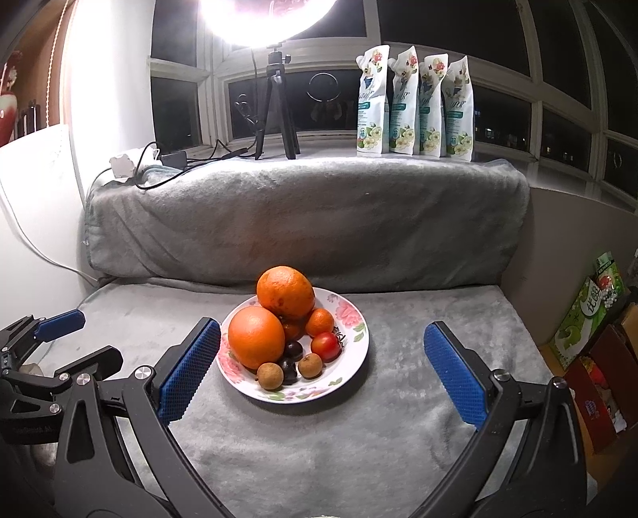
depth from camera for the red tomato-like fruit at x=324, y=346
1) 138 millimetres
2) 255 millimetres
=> 2
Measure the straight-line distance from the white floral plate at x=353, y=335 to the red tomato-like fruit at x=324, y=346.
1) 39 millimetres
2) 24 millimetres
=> 1
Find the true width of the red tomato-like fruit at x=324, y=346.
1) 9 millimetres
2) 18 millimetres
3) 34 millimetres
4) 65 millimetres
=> 3
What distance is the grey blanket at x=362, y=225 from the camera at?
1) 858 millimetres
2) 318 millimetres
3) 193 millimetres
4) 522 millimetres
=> 2
